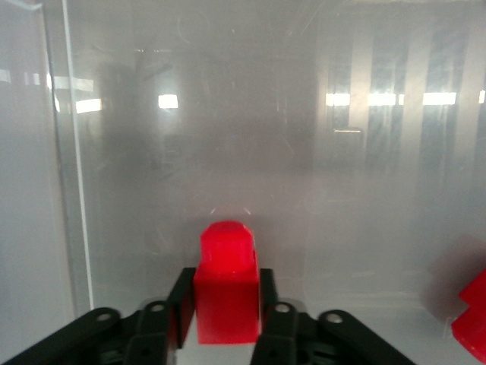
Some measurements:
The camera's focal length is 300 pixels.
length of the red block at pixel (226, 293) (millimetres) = 61
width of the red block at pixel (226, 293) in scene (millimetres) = 32
